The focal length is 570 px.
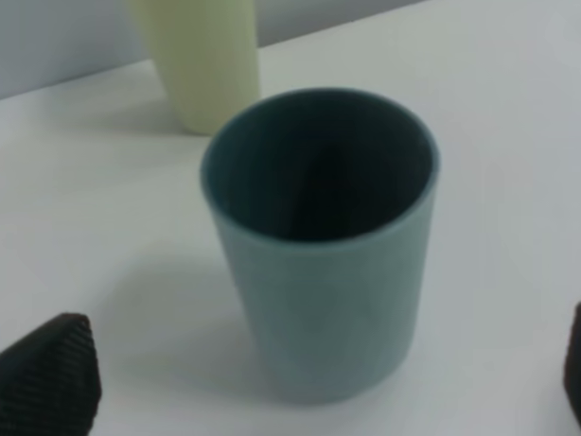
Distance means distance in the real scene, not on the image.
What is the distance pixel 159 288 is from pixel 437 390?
0.14m

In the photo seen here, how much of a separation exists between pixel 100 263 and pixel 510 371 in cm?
20.1

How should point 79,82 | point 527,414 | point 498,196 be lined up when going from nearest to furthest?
point 527,414
point 498,196
point 79,82

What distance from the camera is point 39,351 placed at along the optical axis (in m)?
0.10

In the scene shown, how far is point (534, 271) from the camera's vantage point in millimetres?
273

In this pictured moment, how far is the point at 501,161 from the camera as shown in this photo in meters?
0.33

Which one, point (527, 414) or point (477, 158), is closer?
point (527, 414)

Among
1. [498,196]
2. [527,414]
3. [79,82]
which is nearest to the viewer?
[527,414]

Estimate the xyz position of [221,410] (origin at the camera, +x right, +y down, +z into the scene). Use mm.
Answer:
(-28, 78, 234)

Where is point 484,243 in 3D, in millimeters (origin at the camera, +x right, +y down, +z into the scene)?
(97, 13, 288)

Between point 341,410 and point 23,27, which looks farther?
point 23,27

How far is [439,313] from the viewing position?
0.26 metres

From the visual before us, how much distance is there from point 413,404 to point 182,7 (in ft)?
0.74

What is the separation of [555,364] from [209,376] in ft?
0.47

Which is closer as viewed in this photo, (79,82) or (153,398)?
(153,398)

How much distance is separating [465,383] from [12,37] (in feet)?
1.17

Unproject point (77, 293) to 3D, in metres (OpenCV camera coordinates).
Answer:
(-0.104, 0.037, 0.283)

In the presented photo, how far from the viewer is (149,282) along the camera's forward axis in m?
0.29

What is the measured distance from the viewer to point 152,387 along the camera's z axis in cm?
24.3

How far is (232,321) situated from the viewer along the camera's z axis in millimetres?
266

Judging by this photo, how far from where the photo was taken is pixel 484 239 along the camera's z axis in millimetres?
290

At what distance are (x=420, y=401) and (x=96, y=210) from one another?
0.673 ft

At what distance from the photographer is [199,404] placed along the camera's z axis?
236mm
